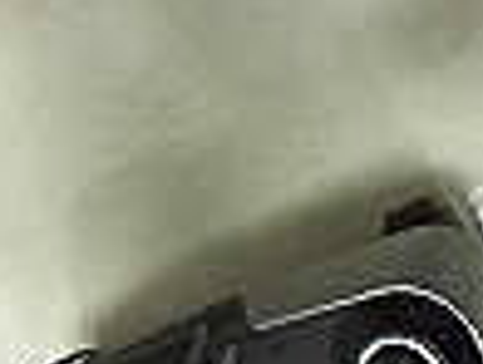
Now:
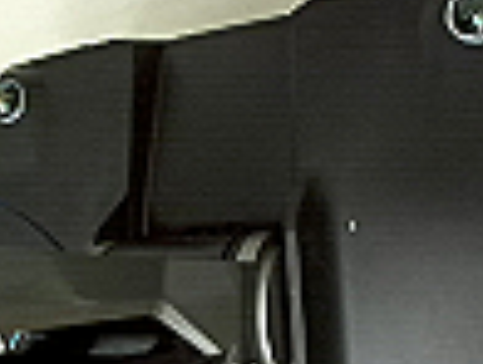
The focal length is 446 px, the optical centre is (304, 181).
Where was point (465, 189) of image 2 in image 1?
out of view
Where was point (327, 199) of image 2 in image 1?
out of view
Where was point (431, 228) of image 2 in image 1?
out of view
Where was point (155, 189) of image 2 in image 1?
out of view
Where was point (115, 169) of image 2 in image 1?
out of view
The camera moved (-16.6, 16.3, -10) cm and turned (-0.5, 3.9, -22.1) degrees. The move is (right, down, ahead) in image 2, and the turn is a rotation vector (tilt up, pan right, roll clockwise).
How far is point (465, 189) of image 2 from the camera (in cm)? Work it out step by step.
In image 1: out of view, so can't triangulate
Depth ≈ 38.3 cm
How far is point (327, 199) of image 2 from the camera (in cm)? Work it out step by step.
In image 1: out of view, so can't triangulate
Depth ≈ 40.2 cm
